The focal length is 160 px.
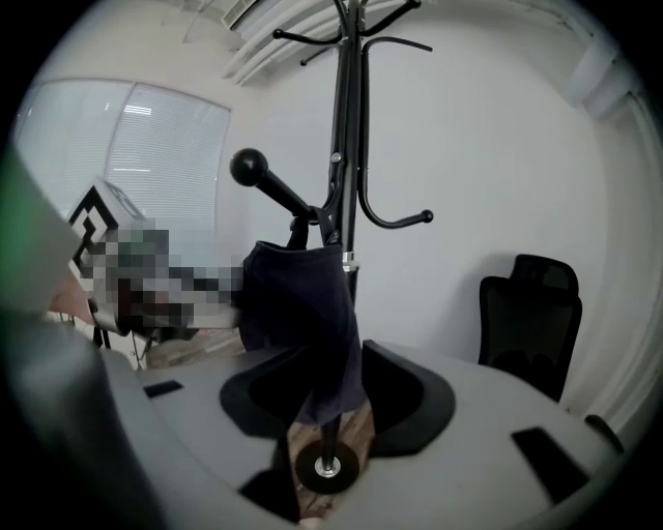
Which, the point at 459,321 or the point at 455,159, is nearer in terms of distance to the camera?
the point at 455,159

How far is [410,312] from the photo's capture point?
0.748 m

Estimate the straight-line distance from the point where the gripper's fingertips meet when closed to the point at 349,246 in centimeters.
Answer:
11.3

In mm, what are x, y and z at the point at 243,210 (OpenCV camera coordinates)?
(-925, -534, 1427)

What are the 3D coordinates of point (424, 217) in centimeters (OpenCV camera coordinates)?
(13.5, -6.8, 21.3)

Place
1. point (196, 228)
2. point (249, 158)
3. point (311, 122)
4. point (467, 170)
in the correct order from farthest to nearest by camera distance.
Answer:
point (196, 228) > point (311, 122) > point (467, 170) > point (249, 158)

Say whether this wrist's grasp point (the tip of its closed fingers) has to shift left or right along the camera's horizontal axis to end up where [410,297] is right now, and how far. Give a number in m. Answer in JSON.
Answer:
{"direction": "right", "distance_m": 0.395}

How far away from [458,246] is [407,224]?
60.1 cm

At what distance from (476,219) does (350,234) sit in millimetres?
723

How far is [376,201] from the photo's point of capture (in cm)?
77.3

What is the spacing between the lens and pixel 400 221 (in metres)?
0.210

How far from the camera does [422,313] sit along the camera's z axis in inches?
28.33

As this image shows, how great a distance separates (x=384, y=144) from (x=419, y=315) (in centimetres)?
92.2

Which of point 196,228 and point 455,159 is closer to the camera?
point 455,159

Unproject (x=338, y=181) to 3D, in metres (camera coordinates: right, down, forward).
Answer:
(0.004, -0.090, 0.162)

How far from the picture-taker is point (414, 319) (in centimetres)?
74.0

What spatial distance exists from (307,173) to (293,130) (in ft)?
1.546

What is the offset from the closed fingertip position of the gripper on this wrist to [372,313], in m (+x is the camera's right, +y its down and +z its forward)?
(0.223, 0.235, 0.753)

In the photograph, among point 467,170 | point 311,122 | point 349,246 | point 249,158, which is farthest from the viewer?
point 311,122

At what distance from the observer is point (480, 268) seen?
1.828ft

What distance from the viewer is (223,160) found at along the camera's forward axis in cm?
122.9

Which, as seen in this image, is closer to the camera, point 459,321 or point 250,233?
point 459,321

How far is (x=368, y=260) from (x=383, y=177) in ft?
1.473

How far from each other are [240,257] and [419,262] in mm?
1633

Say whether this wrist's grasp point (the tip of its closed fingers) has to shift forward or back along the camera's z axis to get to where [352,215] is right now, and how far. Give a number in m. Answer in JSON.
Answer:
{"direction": "forward", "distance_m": 0.073}

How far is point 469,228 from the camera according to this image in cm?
56.3

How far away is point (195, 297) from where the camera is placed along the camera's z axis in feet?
0.326
